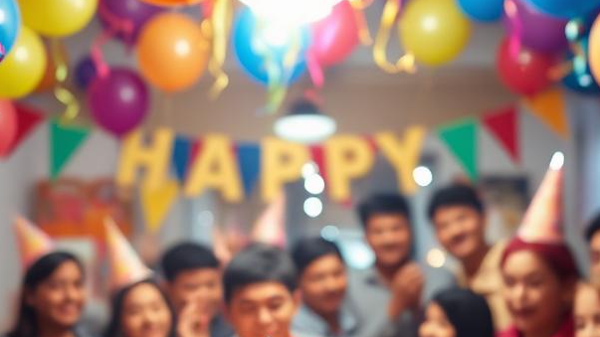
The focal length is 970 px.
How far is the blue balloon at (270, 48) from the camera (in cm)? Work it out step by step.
Edge pixels: (251, 11), (251, 80)
Actual size ≈ 24.4 cm
Apparent size = 80 - 11 = 69 px
Distance from the camera = focal length × actual size / apparent size = 970 × 24.4 / 69 = 343.0 cm
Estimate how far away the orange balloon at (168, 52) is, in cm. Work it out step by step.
Edge pixels: (172, 11), (172, 93)
Actual size ≈ 31.6 cm
Apparent size = 93 - 11 = 82 px
Distance from the camera = focal length × actual size / apparent size = 970 × 31.6 / 82 = 373.8 cm
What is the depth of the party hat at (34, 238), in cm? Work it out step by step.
Edge pixels: (14, 218), (41, 256)
Actual size ≈ 18.6 cm
Apparent size = √((41 - 14)² + (256 - 218)²) = 47 px
Distance from the camera = focal length × actual size / apparent size = 970 × 18.6 / 47 = 383.9 cm
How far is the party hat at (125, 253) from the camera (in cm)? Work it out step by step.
Edge pixels: (107, 218), (132, 283)
Actual size ≈ 27.5 cm
Apparent size = √((132 - 107)² + (283 - 218)²) = 70 px
Distance from the camera = focal length × actual size / apparent size = 970 × 27.5 / 70 = 381.1 cm
